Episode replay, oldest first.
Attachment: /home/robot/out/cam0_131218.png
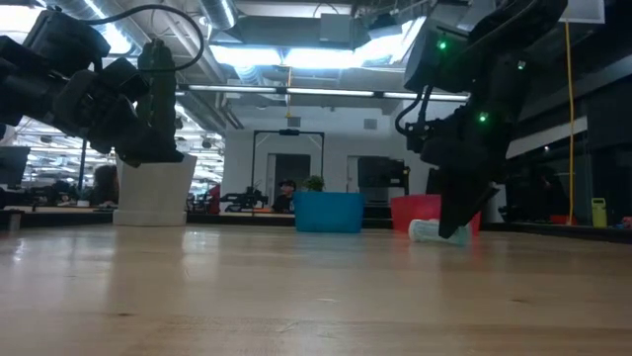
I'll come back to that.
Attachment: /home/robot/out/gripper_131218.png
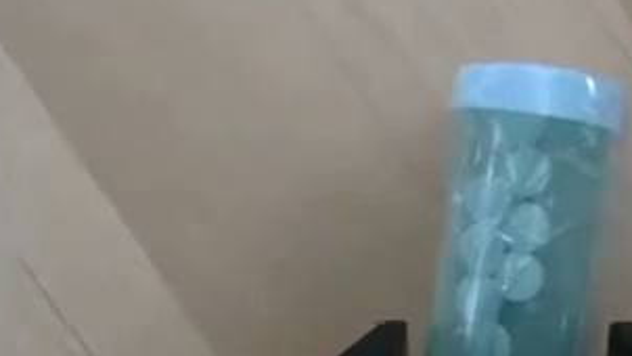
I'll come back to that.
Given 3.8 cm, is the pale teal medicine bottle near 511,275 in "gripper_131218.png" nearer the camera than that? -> Nope.
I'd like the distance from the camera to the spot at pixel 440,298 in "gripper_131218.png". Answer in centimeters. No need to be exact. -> 10 cm.
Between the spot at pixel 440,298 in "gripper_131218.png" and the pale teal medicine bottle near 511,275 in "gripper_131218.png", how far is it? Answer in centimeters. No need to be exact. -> 1 cm.
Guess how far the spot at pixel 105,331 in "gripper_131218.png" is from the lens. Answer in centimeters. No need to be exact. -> 12 cm.
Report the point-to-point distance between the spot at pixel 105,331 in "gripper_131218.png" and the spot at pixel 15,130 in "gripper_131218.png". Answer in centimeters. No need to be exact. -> 4 cm.
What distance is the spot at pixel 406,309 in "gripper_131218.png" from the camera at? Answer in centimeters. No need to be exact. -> 12 cm.
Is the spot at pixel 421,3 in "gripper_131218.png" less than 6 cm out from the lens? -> Nope.
